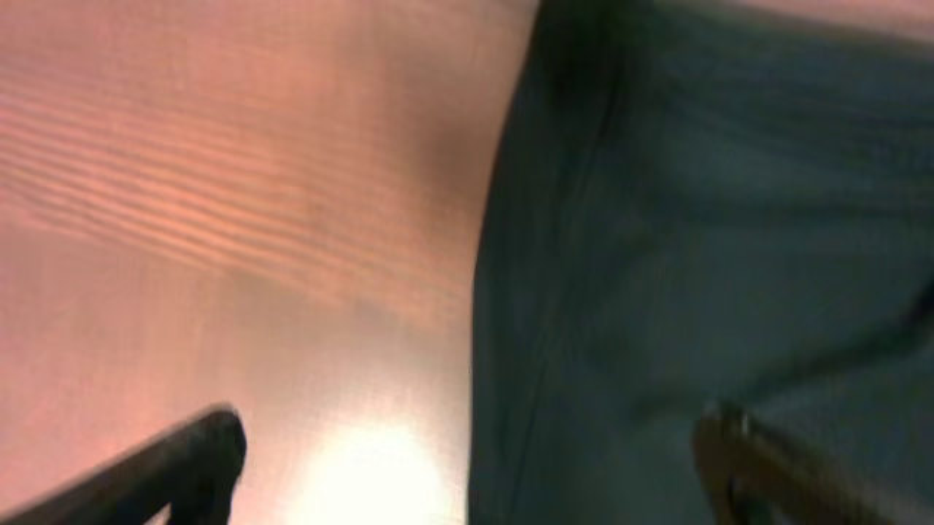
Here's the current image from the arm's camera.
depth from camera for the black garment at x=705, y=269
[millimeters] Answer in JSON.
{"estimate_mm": 293}
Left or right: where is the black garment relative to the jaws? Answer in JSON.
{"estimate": "right"}
